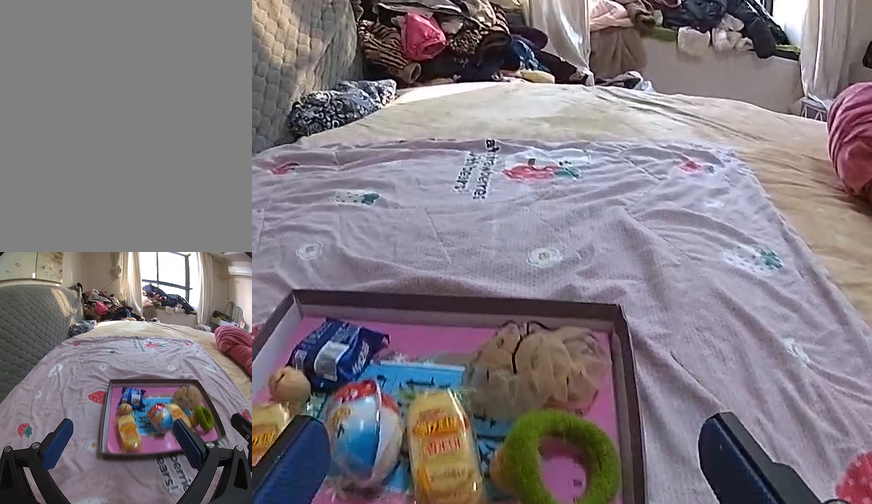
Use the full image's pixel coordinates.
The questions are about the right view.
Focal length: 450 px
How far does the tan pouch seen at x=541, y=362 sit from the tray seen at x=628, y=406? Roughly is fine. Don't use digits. Seven centimetres.
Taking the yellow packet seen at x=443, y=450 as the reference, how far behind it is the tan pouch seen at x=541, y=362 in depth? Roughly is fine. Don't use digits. Four centimetres.
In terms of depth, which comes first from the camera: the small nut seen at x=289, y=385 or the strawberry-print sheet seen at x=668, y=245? The small nut.
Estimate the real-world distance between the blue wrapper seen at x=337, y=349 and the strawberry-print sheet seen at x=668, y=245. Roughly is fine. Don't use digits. Thirty-six centimetres.
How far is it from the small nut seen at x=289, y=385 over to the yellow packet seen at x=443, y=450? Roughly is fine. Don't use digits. Thirteen centimetres.
